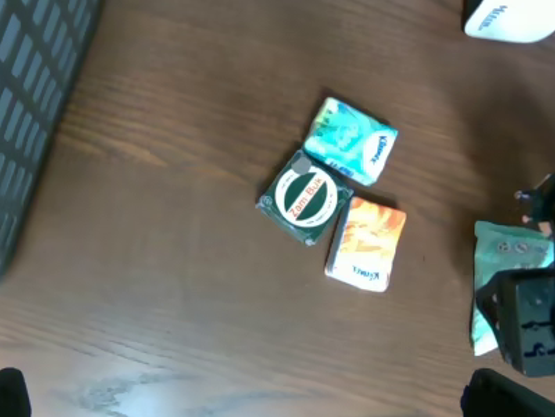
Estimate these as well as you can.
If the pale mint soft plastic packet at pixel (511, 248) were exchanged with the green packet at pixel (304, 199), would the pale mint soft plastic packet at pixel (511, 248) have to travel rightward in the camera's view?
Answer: no
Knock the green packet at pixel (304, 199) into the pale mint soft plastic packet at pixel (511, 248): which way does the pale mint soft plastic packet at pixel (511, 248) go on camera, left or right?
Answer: right
